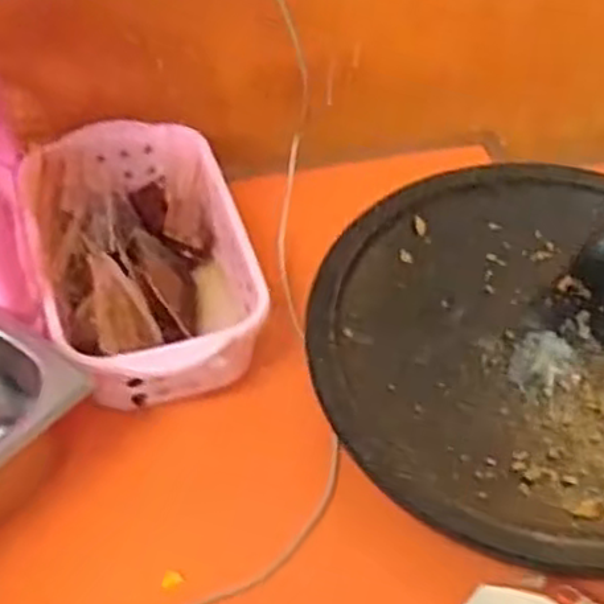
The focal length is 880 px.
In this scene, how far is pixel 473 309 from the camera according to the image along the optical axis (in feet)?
2.149

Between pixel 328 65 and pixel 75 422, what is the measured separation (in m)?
0.430

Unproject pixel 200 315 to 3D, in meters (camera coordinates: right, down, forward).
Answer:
(-0.077, 0.010, 0.673)

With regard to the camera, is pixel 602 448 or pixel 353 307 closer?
pixel 602 448

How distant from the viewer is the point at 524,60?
0.903 metres

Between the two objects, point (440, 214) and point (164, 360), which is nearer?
point (164, 360)

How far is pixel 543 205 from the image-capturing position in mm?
702

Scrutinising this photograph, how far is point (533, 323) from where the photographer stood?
0.651 metres

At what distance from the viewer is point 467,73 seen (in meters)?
0.907

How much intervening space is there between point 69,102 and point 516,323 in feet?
1.433

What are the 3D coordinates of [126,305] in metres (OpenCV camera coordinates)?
(-0.118, 0.003, 0.604)

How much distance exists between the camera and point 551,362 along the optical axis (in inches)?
24.59

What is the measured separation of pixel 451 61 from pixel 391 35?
0.083 meters

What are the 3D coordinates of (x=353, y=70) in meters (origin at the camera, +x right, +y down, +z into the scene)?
(0.050, -0.221, 0.861)

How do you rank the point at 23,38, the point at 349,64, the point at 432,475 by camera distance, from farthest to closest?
1. the point at 349,64
2. the point at 23,38
3. the point at 432,475

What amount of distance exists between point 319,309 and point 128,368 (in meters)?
0.140

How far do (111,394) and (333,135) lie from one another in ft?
1.411

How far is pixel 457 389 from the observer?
0.602 metres

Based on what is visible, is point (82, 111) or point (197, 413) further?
point (82, 111)

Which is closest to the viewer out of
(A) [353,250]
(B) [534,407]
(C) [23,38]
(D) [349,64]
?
(B) [534,407]

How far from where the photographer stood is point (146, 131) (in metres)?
0.718

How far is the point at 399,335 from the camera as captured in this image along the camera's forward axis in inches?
24.78

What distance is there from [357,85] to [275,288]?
0.298m
